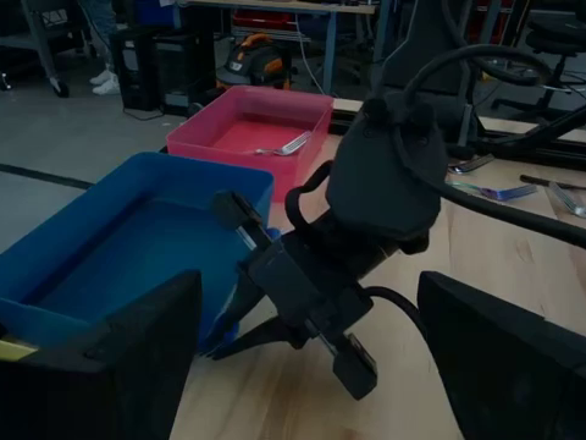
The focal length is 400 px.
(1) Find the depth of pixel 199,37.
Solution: 2.780 m.
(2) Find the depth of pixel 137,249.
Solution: 0.437 m.
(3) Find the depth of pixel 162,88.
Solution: 2.817 m.
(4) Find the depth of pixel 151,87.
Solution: 2.825 m.
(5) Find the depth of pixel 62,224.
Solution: 0.386 m.
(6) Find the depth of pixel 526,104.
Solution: 2.980 m.
